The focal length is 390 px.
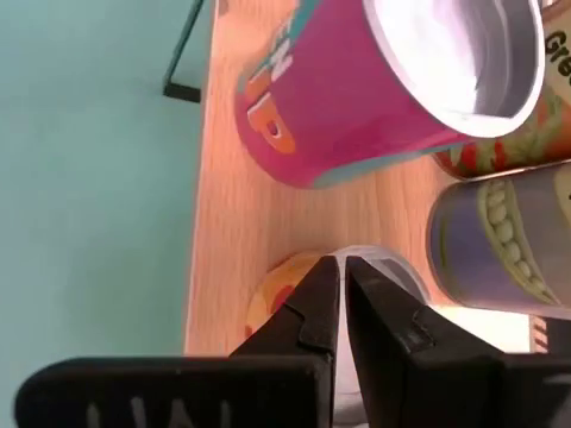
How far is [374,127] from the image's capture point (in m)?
0.097

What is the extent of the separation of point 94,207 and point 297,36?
20.7cm

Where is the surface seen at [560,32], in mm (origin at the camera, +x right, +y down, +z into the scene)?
(99, -65, 131)

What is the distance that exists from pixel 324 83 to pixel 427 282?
12.6cm

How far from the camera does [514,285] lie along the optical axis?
0.152 metres

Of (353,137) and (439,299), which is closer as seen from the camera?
(353,137)

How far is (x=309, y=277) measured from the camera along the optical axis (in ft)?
0.294

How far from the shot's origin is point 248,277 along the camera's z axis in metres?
0.148

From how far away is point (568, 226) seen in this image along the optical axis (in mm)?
128

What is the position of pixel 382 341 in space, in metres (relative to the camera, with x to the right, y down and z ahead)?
(0.017, 0.023, 0.069)

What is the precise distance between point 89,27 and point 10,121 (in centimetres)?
8.2

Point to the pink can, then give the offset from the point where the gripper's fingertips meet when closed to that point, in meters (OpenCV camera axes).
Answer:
(374,83), offset (0.002, -0.047, -0.023)

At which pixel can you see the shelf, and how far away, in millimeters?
(232,214), 148 millimeters

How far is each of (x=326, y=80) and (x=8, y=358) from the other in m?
0.248

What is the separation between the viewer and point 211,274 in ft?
0.468

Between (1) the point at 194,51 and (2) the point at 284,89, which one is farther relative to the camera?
(1) the point at 194,51

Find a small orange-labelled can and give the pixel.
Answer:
(292,279)

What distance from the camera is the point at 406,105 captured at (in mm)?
84

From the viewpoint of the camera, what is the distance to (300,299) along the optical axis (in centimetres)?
7.9

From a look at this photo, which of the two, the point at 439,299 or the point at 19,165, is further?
the point at 19,165
